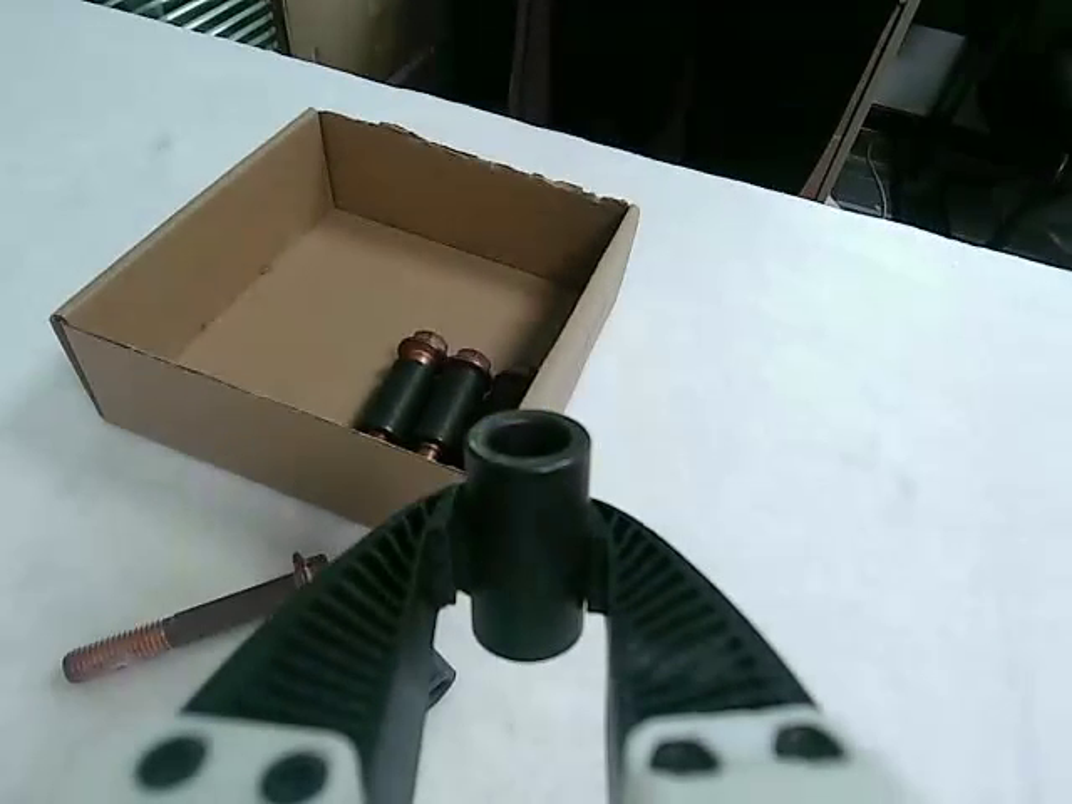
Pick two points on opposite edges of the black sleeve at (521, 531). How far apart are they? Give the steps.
Actual size ≈ 4.3 cm
Edge pixels: (503, 658), (540, 411)
Size in the image = √((540 − 503)² + (658 − 411)²) = 250 px
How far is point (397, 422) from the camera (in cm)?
27.1
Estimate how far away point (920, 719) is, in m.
0.236
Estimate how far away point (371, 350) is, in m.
0.312
